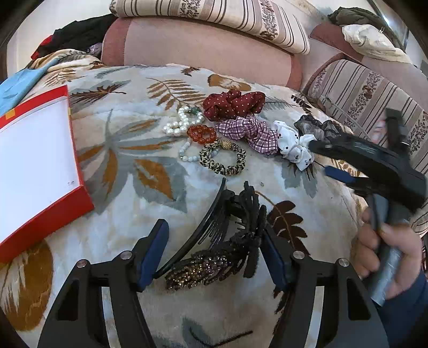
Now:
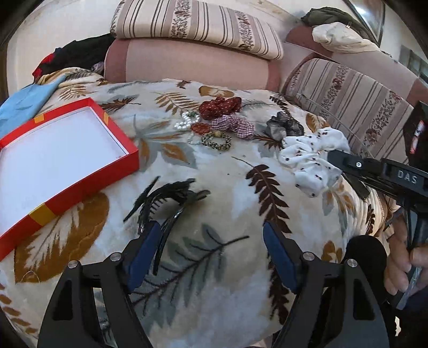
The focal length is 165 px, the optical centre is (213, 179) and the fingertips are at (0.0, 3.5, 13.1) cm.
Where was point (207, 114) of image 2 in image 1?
[214, 113]
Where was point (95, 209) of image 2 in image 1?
[39, 267]
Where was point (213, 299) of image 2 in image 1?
out of view
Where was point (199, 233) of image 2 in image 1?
[180, 331]
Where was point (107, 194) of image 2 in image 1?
[51, 248]
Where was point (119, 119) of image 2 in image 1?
[92, 115]
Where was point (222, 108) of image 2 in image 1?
[236, 106]
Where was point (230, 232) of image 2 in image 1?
[226, 329]
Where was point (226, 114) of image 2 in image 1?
[242, 116]
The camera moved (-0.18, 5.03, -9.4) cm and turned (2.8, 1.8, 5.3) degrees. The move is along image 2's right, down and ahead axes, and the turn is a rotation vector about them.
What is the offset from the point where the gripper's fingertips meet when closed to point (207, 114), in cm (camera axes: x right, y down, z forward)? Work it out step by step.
Same point in image 1: (214, 113)
Lens distortion: small
Without the rotation = (214, 113) rotated by (-2.8, -1.8, -5.3) degrees = (203, 123)
Shift in y = 123 - 114 = 9 px, too small to triangulate
Depth by eye ≈ 29.7 cm
Right of the camera ≈ -1.1 cm
Down from the camera ≈ -12.3 cm
From the fingertips = (right, down, depth) - fingertips = (-1.1, -12.3, 29.7) - (0.0, 3.5, 13.1) = (-1.1, -15.8, 16.6) cm
Would the fingertips close on that exact spot? no
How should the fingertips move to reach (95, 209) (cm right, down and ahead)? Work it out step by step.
Same point in image 1: (39, 267)
Lens distortion: too large to triangulate
Depth by eye ≈ 14.0 cm
Right of the camera ≈ -12.5 cm
Down from the camera ≈ 3.2 cm
From the fingertips = (right, down, depth) - fingertips = (-12.5, 3.2, 14.0) - (0.0, 3.5, 13.1) = (-12.5, -0.3, 0.9) cm
Would the fingertips close on that exact spot? no
